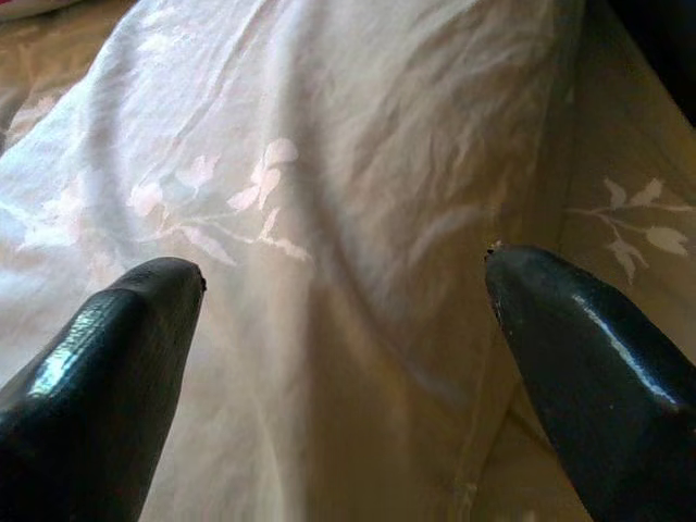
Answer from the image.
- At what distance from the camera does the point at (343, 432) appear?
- The point at (343, 432) appears at a camera distance of 13.1 centimeters.
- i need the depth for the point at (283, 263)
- The distance from the camera to the point at (283, 263) is 15.7 centimeters.
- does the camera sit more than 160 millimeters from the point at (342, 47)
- Yes
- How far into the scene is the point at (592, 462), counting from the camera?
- The point at (592, 462) lies at roughly 6.9 centimeters from the camera.
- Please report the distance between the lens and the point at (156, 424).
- The range from the camera to the point at (156, 424) is 7.6 centimeters.
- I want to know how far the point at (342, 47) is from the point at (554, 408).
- Measured point to point, the point at (342, 47) and the point at (554, 408) are 21.3 centimeters apart.
